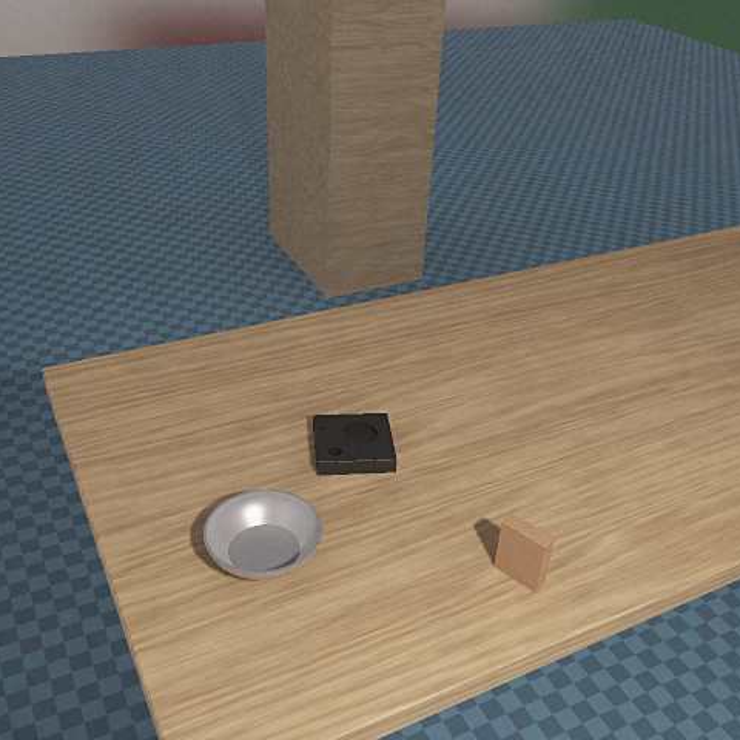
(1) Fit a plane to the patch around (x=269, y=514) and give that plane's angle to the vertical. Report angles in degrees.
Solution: 44
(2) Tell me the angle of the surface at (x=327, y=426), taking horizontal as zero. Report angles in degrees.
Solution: 1
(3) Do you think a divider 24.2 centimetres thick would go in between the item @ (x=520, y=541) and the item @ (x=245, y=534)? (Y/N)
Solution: N
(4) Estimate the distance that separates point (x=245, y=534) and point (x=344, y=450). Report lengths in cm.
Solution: 15.3
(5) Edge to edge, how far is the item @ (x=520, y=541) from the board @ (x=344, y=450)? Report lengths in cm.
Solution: 16.5
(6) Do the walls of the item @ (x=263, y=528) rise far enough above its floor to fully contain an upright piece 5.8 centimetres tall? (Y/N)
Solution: N
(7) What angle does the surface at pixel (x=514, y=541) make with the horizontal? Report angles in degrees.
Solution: 90
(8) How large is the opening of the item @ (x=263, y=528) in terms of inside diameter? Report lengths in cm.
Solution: 10.9
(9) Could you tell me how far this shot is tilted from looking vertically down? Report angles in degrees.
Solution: 56
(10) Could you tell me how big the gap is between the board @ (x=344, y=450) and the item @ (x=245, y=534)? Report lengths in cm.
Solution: 6.9
